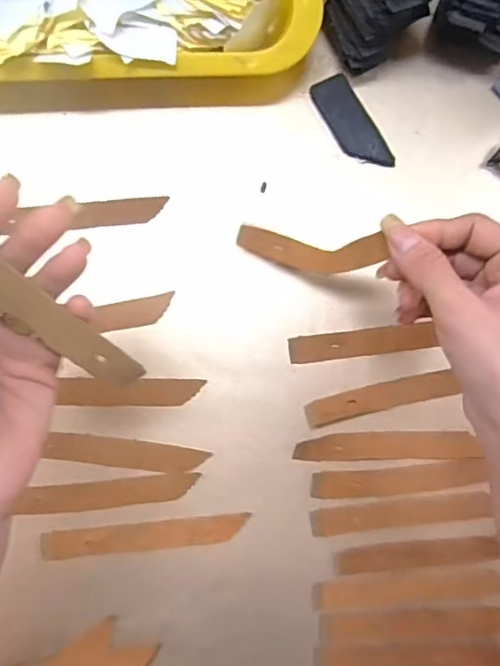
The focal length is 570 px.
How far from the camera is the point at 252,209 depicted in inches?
14.49

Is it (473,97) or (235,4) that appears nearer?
(235,4)

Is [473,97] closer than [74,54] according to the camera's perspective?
No

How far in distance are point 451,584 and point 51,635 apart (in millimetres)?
244

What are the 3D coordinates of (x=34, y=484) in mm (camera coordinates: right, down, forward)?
(-129, 91, 342)

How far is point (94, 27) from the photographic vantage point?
1.076ft

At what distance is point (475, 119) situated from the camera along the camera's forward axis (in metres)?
0.378

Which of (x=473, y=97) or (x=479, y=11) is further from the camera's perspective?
(x=473, y=97)

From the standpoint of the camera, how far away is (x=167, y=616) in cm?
35.0

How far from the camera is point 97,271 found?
351 millimetres

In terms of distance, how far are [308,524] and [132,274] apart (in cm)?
19.0

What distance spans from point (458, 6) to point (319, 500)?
30.7cm

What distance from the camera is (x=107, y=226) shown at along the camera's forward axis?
1.173 ft

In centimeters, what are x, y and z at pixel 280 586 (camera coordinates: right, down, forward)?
(1.9, 15.7, 35.5)

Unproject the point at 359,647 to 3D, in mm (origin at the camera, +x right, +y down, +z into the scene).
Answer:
(67, 194, 353)

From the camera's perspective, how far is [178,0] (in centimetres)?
33.7

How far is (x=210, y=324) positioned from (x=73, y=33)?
0.190m

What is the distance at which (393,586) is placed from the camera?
0.355 metres

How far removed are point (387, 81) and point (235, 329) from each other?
190mm

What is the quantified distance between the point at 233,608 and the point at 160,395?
0.138 metres

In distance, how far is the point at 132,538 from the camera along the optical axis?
353mm
